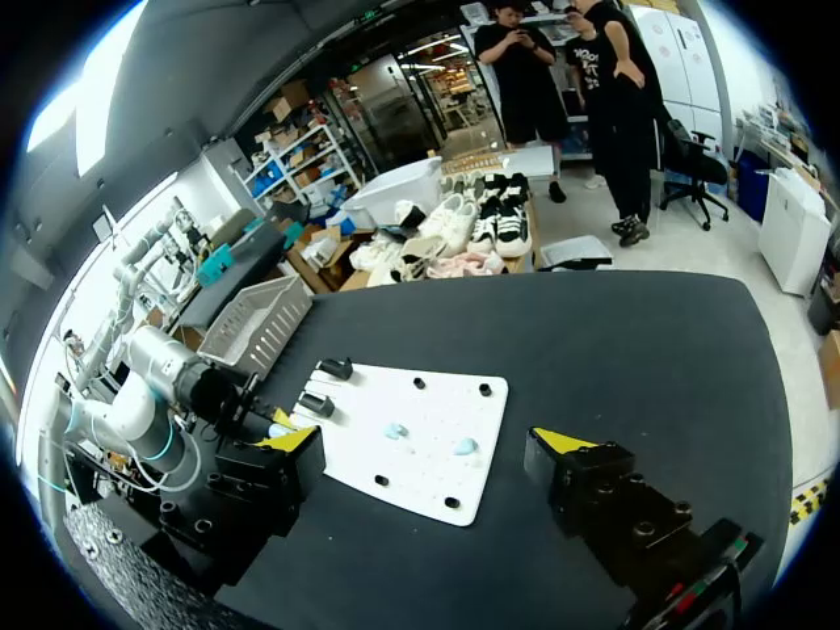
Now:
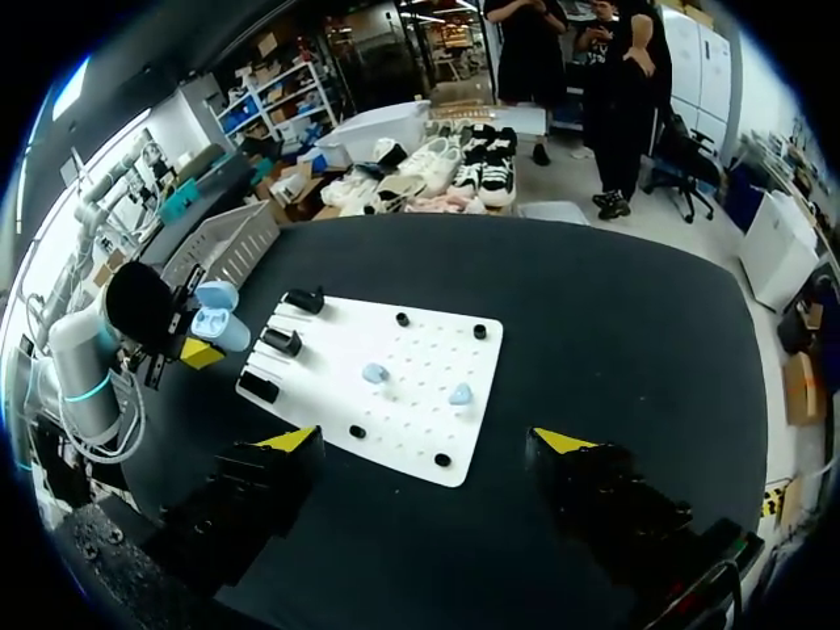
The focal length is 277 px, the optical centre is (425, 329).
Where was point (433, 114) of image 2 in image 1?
[447, 169]
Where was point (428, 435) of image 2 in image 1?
[441, 482]
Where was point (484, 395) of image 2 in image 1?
[491, 446]
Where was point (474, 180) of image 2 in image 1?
[490, 233]
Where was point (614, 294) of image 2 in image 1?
[616, 335]
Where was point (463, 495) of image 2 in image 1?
[473, 532]
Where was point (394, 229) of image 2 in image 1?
[412, 298]
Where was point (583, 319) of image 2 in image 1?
[584, 365]
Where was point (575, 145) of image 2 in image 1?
[587, 174]
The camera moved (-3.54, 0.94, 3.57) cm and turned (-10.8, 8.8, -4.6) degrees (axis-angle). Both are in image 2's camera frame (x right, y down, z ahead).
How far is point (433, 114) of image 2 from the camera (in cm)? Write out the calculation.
In image 1: (447, 169)
Lens distortion: too large to triangulate
Estimated depth ≈ 110.8 cm
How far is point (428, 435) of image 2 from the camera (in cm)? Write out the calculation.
In image 1: (441, 482)
Lens distortion: too large to triangulate
Estimated depth ≈ 22.2 cm
